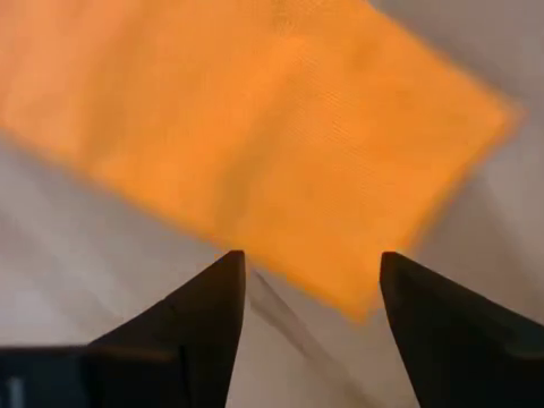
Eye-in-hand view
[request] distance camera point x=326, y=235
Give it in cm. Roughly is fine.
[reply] 22 cm
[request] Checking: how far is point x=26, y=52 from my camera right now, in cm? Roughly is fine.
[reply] 20 cm
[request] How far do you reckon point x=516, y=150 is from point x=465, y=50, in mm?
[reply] 66 mm
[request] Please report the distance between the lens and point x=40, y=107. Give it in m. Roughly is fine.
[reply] 0.20 m
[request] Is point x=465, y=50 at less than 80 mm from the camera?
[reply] no
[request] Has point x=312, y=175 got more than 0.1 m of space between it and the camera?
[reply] yes
